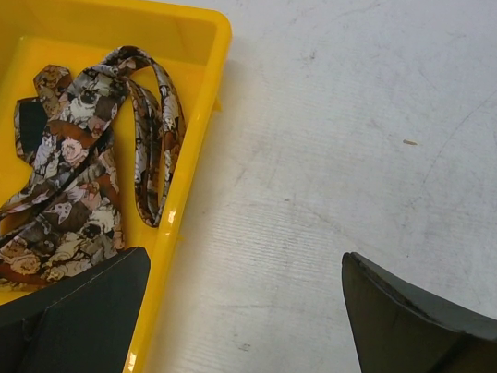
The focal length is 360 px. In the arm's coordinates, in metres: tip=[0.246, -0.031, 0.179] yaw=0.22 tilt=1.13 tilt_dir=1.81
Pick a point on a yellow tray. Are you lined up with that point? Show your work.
Yellow tray: at (16, 32)
Going straight down, the gripper lands at: (260, 283)
Gap right in the picture ≈ -0.245 m
Gap up in the picture ≈ 0.245 m
Picture right, in the arm's axes = (cos(yaw), sin(yaw)) = (cos(0.22), sin(0.22)) = (0.976, 0.218)
Picture up, in the arm's axes = (-sin(yaw), cos(yaw)) = (-0.218, 0.976)
Move = gap right × picture right + gap up × picture up = -0.245 × (0.976, 0.218) + 0.245 × (-0.218, 0.976) = (-0.293, 0.186) m
New position = tip + move = (0.246, -0.031) + (-0.293, 0.186) = (-0.047, 0.155) m
Length of the move = √((-0.293)² + 0.186²) = 0.347 m
Lined up (within 0.02 m)? 0.347 ≥ 0.02, so no
